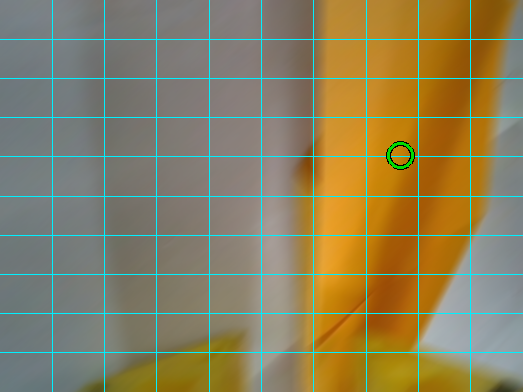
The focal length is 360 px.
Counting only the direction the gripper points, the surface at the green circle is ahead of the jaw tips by 3.6 cm.
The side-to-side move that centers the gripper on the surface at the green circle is 3.1 cm right.
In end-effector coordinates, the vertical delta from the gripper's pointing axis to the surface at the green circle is 4.2 cm up.
